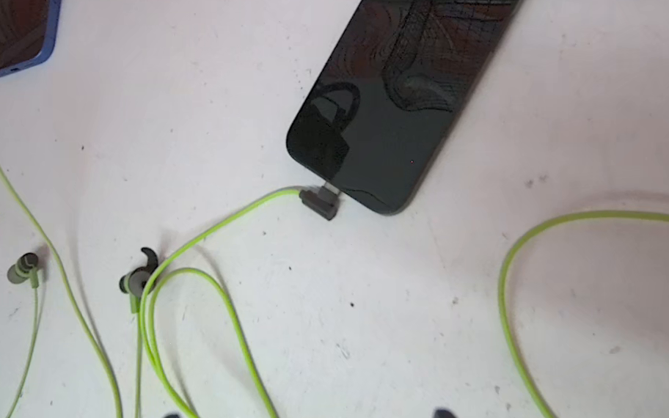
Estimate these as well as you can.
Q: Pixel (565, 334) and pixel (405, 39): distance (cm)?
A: 13.8
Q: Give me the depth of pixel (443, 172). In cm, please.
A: 22.3
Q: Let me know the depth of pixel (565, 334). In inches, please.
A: 7.7
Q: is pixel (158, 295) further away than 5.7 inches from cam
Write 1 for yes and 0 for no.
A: 1
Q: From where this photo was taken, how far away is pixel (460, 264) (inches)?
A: 8.4
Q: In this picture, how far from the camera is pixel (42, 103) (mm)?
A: 339
